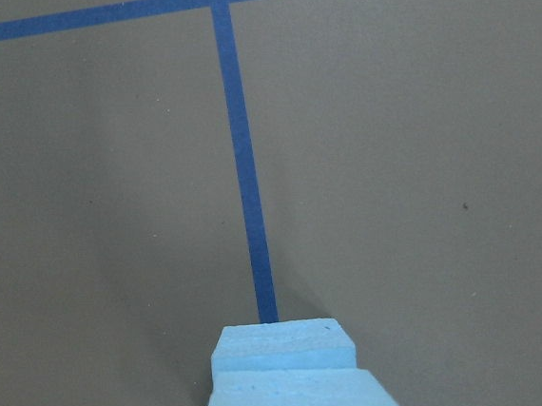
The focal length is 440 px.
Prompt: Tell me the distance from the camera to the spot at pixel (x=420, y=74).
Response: 243 millimeters

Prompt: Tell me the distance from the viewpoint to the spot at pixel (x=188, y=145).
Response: 238 millimeters

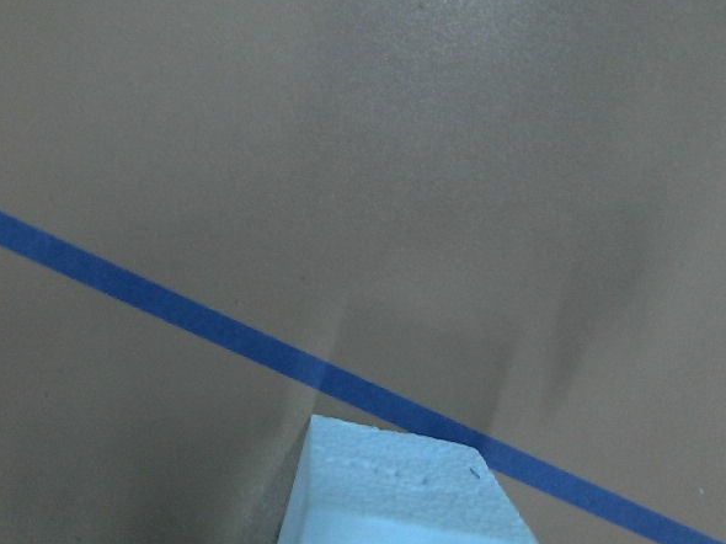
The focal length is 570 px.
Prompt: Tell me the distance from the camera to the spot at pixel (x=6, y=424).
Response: 181 millimeters

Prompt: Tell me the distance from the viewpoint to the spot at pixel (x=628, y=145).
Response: 187 millimeters

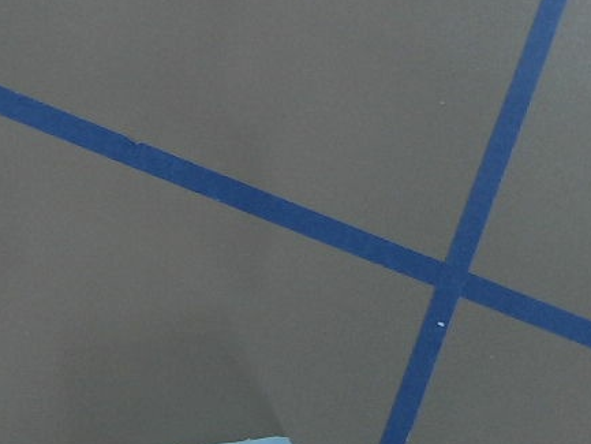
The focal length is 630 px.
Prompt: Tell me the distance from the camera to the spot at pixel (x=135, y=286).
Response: 236 millimeters

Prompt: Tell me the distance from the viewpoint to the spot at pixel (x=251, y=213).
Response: 243 millimeters

